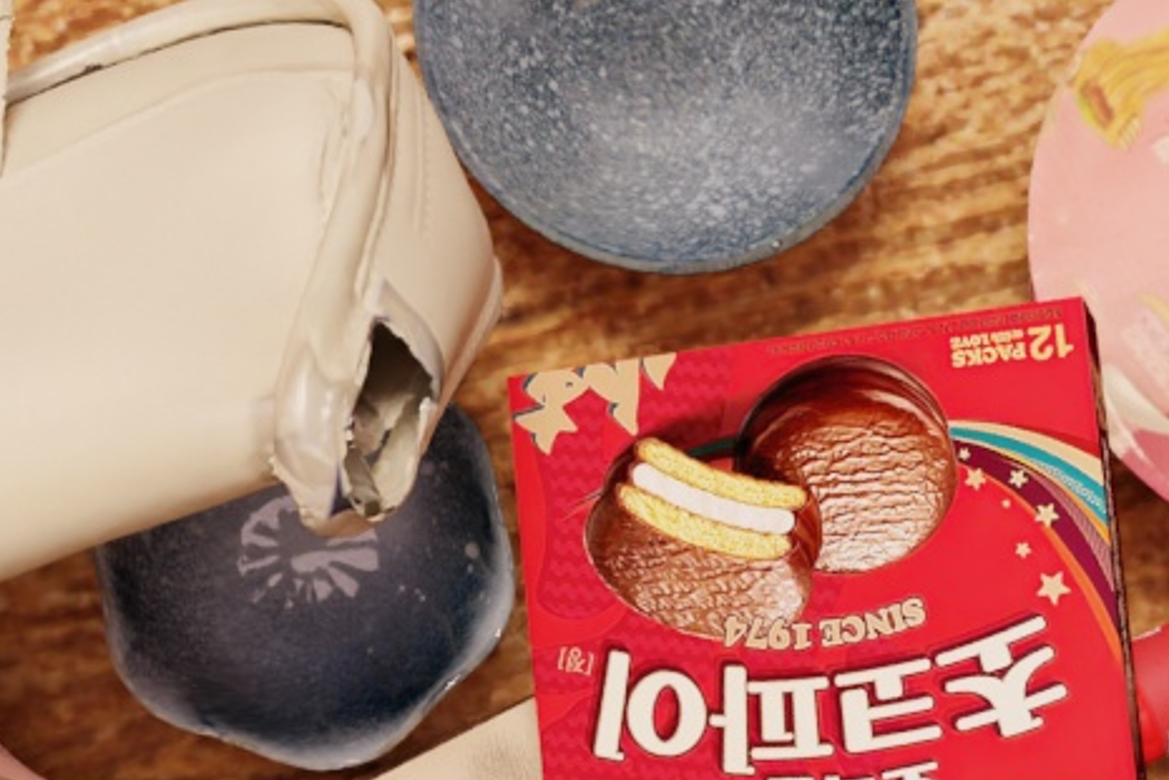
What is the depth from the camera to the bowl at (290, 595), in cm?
62.3
